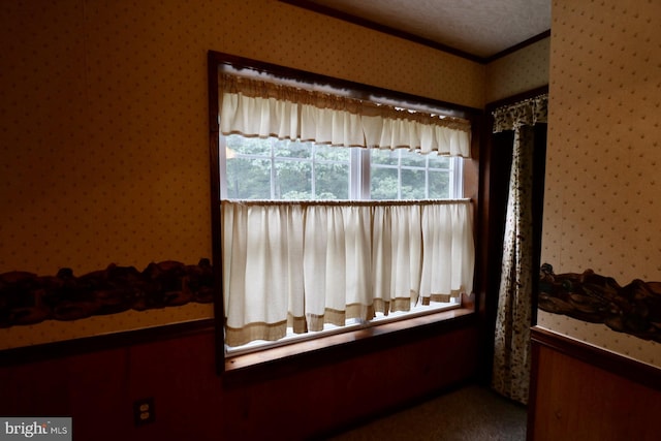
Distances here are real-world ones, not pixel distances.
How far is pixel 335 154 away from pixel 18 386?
69.6 inches

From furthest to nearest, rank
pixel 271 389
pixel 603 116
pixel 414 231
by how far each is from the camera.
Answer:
1. pixel 414 231
2. pixel 271 389
3. pixel 603 116

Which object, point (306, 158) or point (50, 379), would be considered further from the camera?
point (306, 158)

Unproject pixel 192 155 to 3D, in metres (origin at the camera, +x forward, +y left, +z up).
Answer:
(1.40, 0.64, 0.30)

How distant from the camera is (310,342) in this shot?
1.80m

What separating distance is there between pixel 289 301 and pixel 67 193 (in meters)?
1.11

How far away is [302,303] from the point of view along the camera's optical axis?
5.56ft

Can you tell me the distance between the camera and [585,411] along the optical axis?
119cm

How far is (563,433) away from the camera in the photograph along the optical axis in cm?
125

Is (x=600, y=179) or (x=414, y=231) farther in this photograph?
(x=414, y=231)

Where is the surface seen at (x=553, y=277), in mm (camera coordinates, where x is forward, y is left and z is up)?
(1298, -955, -244)

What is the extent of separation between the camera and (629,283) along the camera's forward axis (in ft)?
3.55

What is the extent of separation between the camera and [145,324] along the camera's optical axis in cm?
135

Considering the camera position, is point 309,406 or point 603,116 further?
point 309,406

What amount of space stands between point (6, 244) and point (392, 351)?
6.58 ft

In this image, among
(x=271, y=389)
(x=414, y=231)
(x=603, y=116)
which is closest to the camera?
(x=603, y=116)

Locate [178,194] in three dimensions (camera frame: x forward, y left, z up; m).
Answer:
(1.38, 0.70, 0.12)

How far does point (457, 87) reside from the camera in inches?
84.3

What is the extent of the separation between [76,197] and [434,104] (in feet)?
6.61

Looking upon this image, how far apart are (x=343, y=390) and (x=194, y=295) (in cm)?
108

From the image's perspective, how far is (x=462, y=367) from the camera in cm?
231

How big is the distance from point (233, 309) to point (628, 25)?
1.96m

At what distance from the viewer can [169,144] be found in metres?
1.35
